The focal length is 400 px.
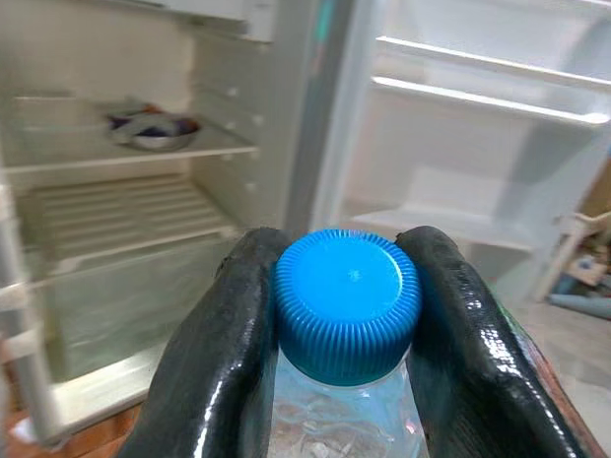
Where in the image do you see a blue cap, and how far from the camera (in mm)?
(347, 300), 73 mm

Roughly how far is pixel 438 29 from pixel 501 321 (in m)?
0.548

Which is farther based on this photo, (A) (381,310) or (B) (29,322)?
(B) (29,322)

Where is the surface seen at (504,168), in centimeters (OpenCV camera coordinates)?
(31.0, -9.4, 61.8)

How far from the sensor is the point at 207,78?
2.641 feet

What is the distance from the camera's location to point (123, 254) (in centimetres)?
66.5

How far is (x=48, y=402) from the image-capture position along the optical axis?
60.9 cm

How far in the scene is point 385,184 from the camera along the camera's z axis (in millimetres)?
638

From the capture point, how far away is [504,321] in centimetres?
6.4

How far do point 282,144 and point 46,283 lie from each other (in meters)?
0.420

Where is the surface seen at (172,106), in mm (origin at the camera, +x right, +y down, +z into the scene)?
(-292, -269, 873)

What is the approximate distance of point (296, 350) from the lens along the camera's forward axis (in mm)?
74

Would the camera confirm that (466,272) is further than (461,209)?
No

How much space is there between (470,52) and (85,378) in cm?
82.5

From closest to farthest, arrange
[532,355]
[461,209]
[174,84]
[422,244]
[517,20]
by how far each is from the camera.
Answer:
[532,355] < [422,244] < [517,20] < [461,209] < [174,84]

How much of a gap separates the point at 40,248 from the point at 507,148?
74.1 centimetres

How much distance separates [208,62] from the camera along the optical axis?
0.794 metres

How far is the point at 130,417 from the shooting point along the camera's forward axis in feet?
2.439
